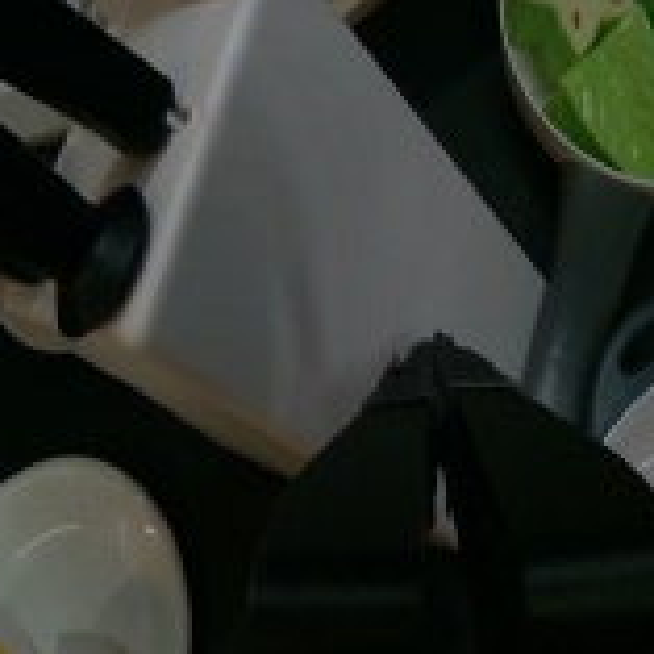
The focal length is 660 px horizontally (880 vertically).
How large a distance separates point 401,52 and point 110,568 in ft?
0.638

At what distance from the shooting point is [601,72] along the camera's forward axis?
0.709 feet

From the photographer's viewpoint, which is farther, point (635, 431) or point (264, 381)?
point (635, 431)

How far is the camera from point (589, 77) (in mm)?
216

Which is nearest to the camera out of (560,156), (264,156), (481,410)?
(481,410)

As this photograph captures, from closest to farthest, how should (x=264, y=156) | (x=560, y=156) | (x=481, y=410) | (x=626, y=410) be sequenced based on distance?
(x=481, y=410)
(x=264, y=156)
(x=626, y=410)
(x=560, y=156)

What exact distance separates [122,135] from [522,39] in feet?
0.573

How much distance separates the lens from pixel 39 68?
0.110 m

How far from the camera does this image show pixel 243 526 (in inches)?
9.73

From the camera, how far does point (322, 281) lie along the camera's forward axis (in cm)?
14.5

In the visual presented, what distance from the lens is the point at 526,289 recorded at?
203mm

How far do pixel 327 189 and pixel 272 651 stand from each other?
0.283ft

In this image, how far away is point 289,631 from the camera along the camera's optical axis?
73 millimetres

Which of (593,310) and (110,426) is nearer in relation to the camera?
(593,310)

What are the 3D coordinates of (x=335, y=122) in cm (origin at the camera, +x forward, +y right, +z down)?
(14.4, 0.2, -3.4)

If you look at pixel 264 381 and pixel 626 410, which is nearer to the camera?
pixel 264 381

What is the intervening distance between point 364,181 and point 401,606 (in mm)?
93

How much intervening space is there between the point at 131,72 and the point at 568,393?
0.142 m

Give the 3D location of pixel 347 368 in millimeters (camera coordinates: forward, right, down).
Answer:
(152, 5, 7)

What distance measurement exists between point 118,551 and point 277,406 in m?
0.135

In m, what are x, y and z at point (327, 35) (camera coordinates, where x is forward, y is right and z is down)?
(0.141, 0.000, -0.047)

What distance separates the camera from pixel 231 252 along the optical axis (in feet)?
0.420

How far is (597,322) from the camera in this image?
0.200 meters
